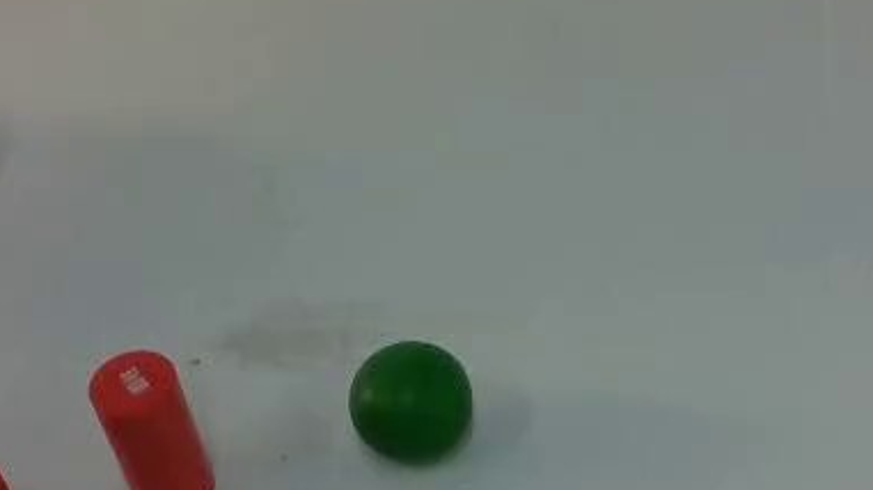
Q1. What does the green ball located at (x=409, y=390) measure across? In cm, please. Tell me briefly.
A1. About 4.3 cm, judging by the image.

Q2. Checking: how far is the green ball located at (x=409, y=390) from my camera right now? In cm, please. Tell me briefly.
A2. Its depth is about 48.6 cm.

